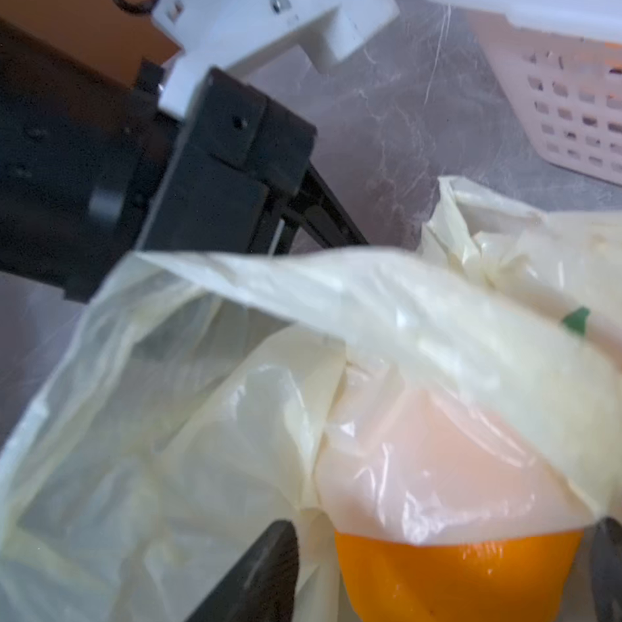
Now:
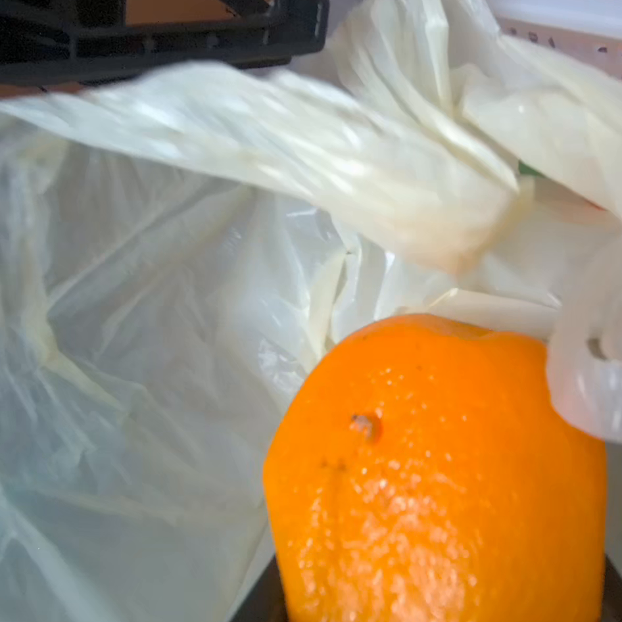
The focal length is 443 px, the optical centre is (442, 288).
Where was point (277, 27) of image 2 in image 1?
moved
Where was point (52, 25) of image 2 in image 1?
moved
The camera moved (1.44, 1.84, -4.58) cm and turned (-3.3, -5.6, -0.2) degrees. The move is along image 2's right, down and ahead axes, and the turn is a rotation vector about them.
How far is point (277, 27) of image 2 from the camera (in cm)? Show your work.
Same point in image 1: it moved, so can't triangulate
Depth by eye ≈ 10.3 cm
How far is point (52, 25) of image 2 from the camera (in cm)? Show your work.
Same point in image 1: it moved, so can't triangulate
Depth by eye ≈ 9.4 cm
